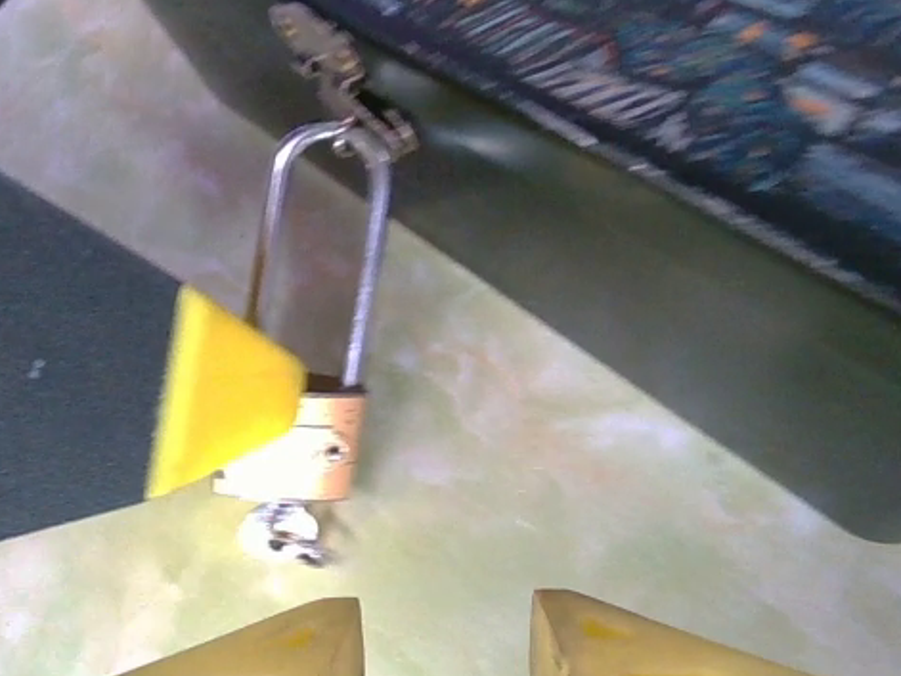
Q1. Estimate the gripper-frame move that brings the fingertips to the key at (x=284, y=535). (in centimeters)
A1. left: 3.6 centimeters, down: 4.2 centimeters and forward: 6.9 centimeters

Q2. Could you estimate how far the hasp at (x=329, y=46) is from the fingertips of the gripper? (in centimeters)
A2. about 9.3 centimeters

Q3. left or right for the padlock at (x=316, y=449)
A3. left

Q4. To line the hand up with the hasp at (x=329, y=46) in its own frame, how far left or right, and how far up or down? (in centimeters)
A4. left: 1.9 centimeters and up: 6.4 centimeters

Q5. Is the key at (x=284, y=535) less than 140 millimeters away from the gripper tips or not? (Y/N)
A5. Y

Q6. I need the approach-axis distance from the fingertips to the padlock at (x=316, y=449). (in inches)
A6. about 2.4 inches

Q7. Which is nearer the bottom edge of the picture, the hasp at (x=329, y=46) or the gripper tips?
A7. the gripper tips

